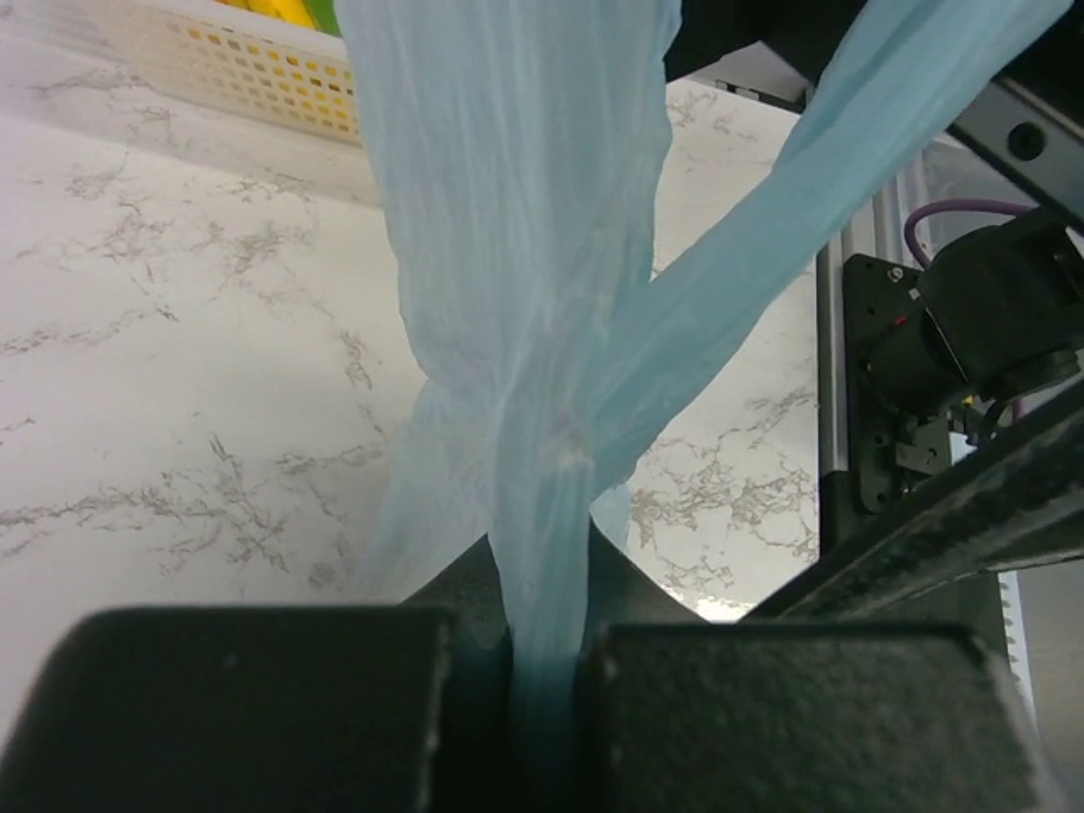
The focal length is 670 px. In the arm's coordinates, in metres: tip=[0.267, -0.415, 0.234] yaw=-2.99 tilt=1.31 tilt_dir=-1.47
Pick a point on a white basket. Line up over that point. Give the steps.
White basket: at (205, 51)
Where the gripper would land: (478, 618)
Error right in the picture ~ -0.167 m
Error up in the picture ~ 0.282 m
Picture right, in the arm's axes = (cos(yaw), sin(yaw)) = (cos(-2.99), sin(-2.99)) = (-0.989, -0.151)
Picture up, in the arm's axes = (-sin(yaw), cos(yaw)) = (0.151, -0.989)
Move = error right * picture right + error up * picture up = -0.167 * (-0.989, -0.151) + 0.282 * (0.151, -0.989) = (0.208, -0.254) m
New position = tip + move = (0.267, -0.415) + (0.208, -0.254) = (0.475, -0.669) m
Distance to move = sqrt(0.208**2 + (-0.254)**2) = 0.328 m
Already lined up (within 0.02 m)? 0.328 >= 0.02, so no
